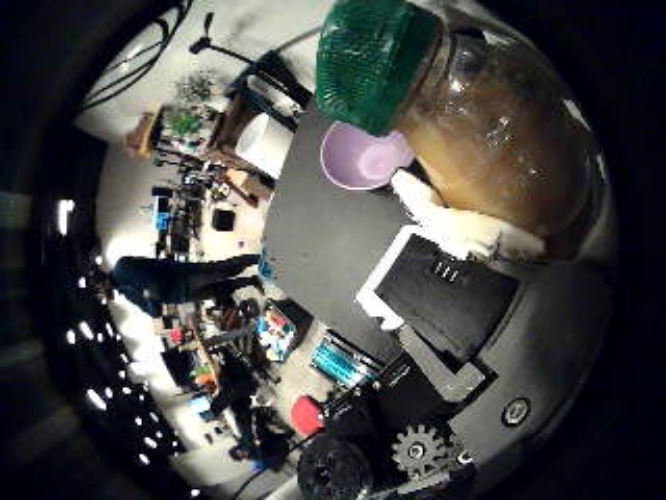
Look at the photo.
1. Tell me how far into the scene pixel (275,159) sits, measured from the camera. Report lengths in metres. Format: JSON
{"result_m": 0.796}
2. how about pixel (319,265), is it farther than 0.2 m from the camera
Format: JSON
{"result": true}
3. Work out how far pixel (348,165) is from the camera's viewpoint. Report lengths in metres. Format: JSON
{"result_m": 0.298}
